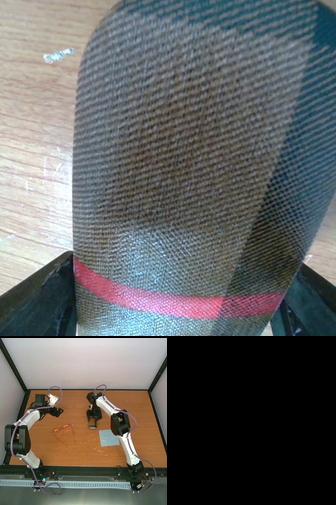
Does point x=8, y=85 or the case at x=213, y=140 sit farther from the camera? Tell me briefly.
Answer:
Between point x=8, y=85 and the case at x=213, y=140, the one lying at greater depth is point x=8, y=85.
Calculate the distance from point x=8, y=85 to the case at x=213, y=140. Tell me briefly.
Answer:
The direct distance between point x=8, y=85 and the case at x=213, y=140 works out to 77 mm.
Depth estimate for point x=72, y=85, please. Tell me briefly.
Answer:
Measured from the camera, point x=72, y=85 is 87 mm away.
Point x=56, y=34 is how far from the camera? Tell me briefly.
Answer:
Measured from the camera, point x=56, y=34 is 80 mm away.
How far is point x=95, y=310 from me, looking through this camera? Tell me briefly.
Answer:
Along the camera's viewing axis, point x=95, y=310 is 76 mm out.
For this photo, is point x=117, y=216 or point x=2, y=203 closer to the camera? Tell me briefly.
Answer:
In the depth comparison of point x=117, y=216 and point x=2, y=203, the closer one is point x=117, y=216.
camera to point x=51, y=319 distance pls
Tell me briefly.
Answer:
Point x=51, y=319 has a depth from the camera of 62 mm.
